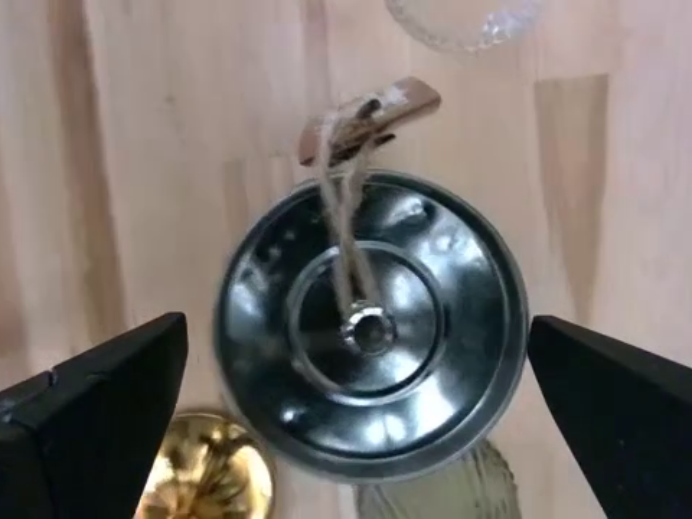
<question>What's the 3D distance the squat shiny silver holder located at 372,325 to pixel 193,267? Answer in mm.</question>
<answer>About 116 millimeters</answer>
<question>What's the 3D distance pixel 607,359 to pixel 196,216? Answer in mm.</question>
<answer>About 162 millimeters</answer>
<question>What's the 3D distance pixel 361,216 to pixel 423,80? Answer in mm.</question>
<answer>About 118 millimeters</answer>
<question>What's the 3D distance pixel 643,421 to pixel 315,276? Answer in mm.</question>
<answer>About 68 millimeters</answer>
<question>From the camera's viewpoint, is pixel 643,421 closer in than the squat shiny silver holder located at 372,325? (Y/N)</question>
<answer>Y</answer>
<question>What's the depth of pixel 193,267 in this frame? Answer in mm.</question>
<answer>About 199 millimeters</answer>
